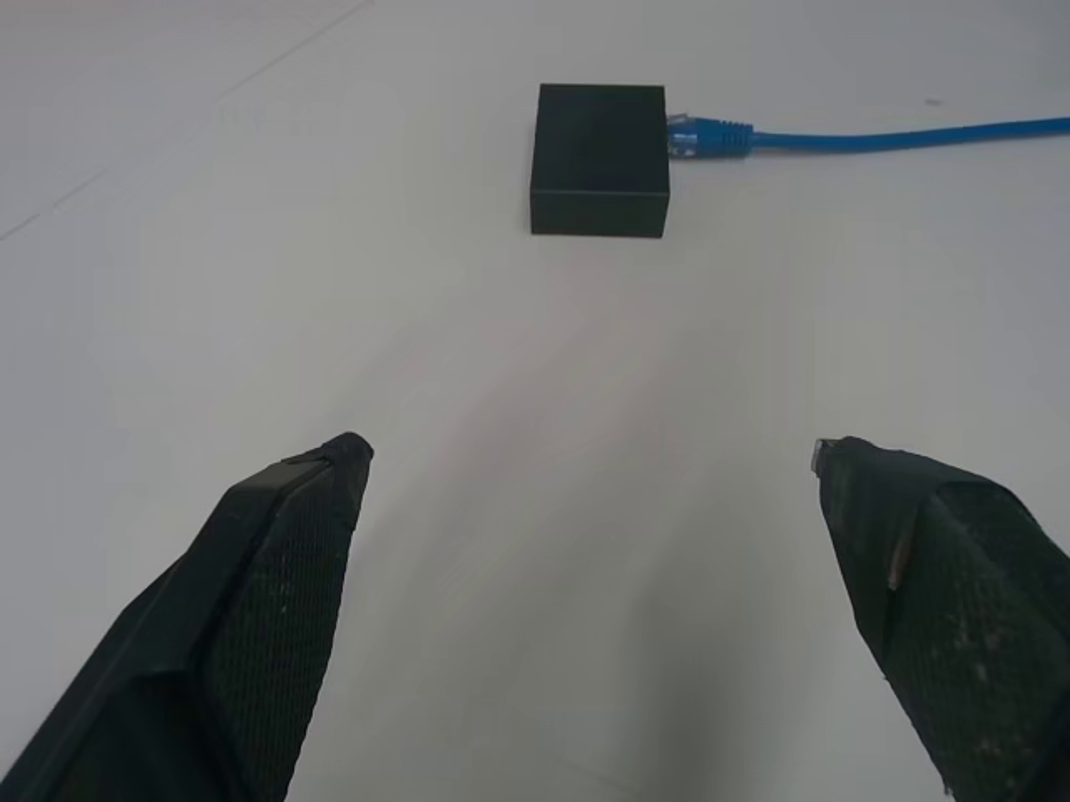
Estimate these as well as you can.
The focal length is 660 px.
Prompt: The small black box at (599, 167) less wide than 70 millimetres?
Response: yes

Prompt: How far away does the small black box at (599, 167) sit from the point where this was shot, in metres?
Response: 0.225

